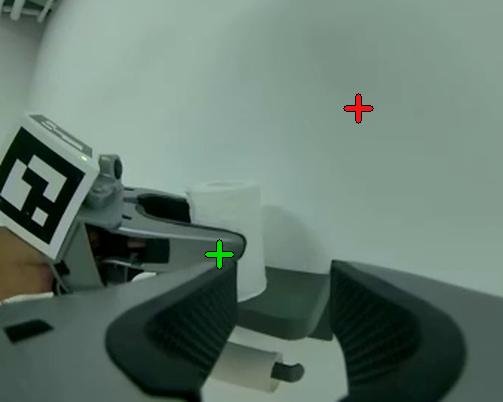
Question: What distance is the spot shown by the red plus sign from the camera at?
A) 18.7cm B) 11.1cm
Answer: A

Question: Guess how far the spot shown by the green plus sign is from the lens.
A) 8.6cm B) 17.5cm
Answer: B

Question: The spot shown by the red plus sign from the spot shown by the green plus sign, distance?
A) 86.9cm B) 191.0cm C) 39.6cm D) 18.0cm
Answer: D

